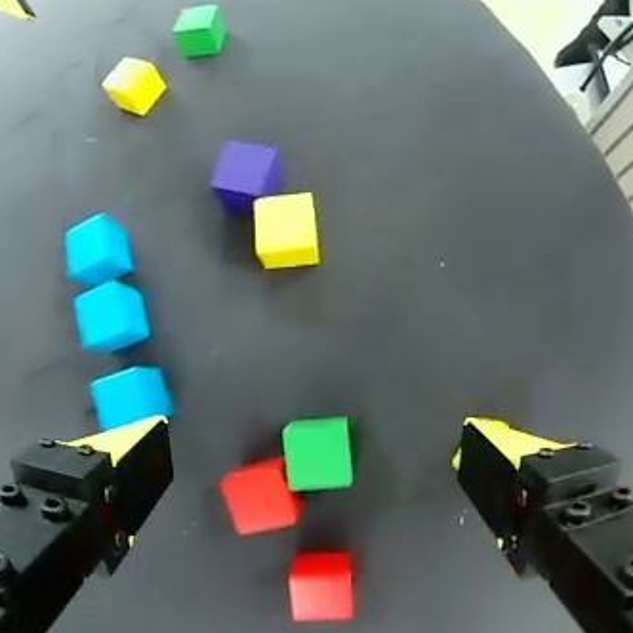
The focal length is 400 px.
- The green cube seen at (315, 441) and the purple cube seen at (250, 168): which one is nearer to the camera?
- the green cube
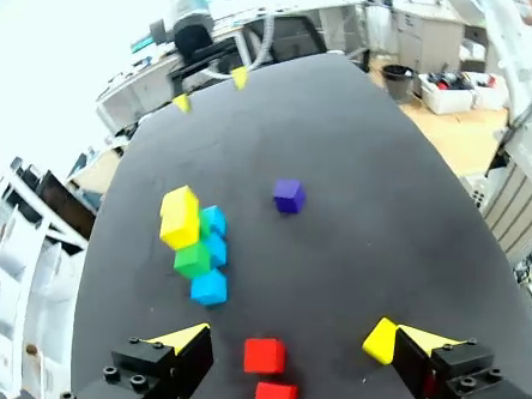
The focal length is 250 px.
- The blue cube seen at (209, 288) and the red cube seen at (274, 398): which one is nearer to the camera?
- the red cube
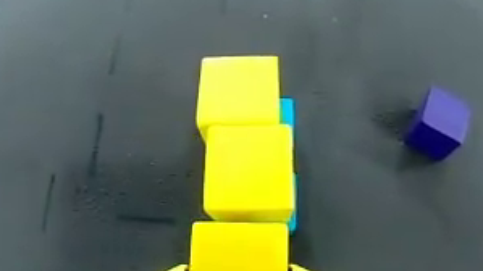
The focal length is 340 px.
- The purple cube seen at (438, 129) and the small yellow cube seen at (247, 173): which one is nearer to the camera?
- the small yellow cube
